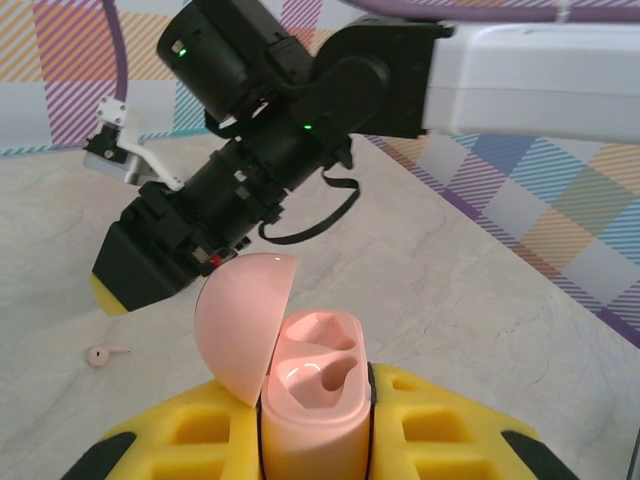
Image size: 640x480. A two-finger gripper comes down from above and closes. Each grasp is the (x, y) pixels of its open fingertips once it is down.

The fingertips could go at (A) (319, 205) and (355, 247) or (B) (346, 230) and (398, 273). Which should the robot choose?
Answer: A

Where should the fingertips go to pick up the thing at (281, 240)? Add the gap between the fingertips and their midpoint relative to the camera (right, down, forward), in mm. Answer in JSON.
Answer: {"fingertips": [[311, 208], [362, 241]], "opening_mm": 49, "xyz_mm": [18, -13, 316]}

